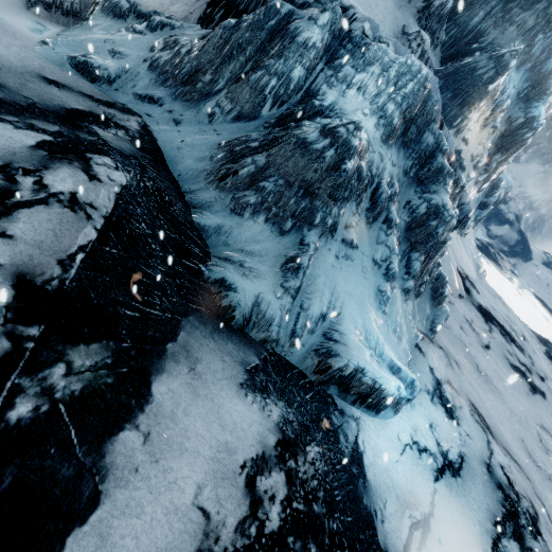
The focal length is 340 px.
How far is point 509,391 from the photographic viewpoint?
41.3 ft

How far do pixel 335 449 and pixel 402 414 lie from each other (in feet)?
9.78

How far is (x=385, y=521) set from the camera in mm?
5535

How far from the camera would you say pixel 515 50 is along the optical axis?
56.5ft

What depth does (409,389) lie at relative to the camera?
7933 millimetres

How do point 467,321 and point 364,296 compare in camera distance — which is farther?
point 467,321

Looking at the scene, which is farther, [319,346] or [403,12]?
[403,12]

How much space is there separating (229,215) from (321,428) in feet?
14.1

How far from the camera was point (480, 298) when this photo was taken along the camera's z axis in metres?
17.6

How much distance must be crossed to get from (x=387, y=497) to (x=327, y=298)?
3.63 m

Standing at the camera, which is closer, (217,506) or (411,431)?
(217,506)

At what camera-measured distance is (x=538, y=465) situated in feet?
33.7

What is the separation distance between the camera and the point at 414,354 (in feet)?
30.7

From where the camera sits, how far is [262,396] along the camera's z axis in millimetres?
4961

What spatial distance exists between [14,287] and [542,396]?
19.2 m

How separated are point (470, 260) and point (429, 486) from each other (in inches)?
723

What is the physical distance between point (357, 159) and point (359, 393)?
505 cm

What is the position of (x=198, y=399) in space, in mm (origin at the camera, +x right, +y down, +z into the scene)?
(-948, 1531, 4359)

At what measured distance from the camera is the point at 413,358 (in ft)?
30.2

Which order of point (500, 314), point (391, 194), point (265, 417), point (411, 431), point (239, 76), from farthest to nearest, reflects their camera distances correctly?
1. point (500, 314)
2. point (391, 194)
3. point (239, 76)
4. point (411, 431)
5. point (265, 417)

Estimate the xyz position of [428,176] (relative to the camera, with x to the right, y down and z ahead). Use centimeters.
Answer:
(460, -300, 981)

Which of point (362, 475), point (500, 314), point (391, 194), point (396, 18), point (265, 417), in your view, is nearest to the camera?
point (265, 417)

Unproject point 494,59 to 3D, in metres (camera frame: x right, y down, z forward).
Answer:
(12.07, -11.94, 17.51)
